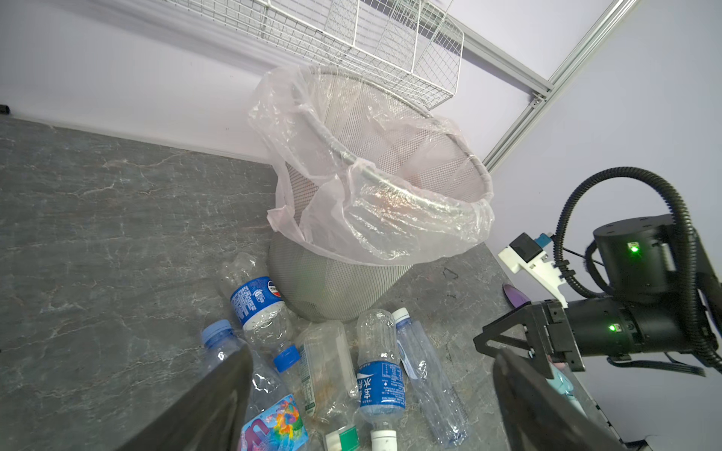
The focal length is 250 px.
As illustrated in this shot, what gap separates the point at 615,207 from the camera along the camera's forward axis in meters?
0.605

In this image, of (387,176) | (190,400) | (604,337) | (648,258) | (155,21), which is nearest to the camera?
(190,400)

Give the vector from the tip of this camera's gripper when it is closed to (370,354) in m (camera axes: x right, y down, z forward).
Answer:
(0.007, 0.123, 0.261)

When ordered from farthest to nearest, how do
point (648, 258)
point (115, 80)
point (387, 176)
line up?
point (115, 80) > point (648, 258) > point (387, 176)

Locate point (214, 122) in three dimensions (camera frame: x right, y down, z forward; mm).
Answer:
(-320, -197, 537)

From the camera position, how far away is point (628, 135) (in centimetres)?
59.7

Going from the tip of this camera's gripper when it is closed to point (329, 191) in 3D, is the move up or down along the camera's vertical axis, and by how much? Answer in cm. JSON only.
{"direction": "up", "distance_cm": 7.3}

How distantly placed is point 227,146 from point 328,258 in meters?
0.438

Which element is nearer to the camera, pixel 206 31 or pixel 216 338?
pixel 216 338

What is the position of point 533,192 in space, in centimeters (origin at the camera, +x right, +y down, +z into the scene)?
(50.5, -8.1, 76.4)

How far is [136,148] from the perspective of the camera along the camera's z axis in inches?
18.45

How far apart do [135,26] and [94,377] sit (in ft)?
1.549

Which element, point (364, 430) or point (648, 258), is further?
point (364, 430)

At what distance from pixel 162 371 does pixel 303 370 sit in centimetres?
15.7

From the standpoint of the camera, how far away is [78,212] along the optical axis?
0.358 m

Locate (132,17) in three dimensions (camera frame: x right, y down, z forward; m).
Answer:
(-0.366, -0.299, 0.396)

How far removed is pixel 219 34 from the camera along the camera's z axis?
0.442m

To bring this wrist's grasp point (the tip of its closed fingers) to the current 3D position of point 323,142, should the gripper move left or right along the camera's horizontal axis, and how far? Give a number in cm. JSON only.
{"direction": "left", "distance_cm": 3.5}

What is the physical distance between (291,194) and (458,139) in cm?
26.6

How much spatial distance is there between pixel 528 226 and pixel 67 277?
0.972 m

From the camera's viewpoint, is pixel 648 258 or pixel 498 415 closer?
pixel 648 258

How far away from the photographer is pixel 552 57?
2.211 feet

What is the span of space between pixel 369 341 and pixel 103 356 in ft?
1.010

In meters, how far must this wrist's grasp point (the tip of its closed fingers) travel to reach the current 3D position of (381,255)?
0.127

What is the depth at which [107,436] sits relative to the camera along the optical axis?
0.796ft

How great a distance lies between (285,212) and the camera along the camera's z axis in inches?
10.48

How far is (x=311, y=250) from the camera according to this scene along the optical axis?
30.1 cm
